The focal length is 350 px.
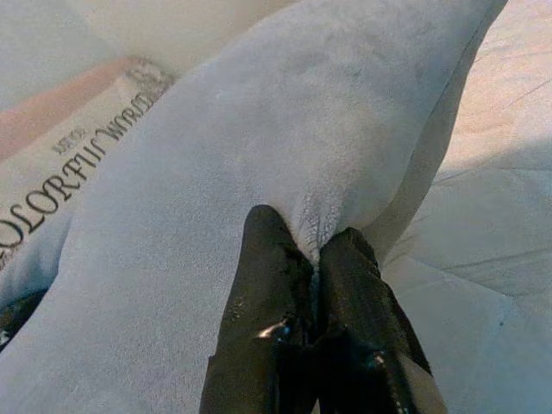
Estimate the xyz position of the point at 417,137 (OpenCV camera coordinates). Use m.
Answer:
(0.053, -0.026, 0.133)

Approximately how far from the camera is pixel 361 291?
0.07 meters

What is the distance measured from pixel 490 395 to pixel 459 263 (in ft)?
0.32

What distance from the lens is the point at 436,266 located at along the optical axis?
28.6 centimetres

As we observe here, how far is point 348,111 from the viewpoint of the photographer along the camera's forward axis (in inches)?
4.76

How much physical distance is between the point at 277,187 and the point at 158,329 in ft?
0.18

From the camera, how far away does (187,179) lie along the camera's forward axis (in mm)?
127

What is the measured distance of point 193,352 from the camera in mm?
91

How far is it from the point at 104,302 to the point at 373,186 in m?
0.09

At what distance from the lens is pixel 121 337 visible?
104mm

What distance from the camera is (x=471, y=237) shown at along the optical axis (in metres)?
0.28

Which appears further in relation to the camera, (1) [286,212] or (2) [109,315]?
(2) [109,315]

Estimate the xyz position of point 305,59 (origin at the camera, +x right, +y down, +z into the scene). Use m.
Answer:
(0.012, -0.061, 0.145)

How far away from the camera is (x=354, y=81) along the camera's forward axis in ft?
0.43

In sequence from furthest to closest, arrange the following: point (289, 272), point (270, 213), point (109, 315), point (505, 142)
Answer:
point (505, 142), point (109, 315), point (270, 213), point (289, 272)

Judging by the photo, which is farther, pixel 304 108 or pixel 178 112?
pixel 178 112

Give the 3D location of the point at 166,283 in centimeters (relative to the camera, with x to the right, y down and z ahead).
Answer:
(-3.5, 2.4, 10.8)

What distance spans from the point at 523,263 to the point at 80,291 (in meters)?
0.28

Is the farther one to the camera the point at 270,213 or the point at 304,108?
the point at 304,108

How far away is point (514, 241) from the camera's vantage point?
261 millimetres

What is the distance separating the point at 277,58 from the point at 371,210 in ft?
0.29

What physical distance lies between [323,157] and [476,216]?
0.810 ft

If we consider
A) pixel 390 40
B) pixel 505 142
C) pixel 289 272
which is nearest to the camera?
pixel 289 272
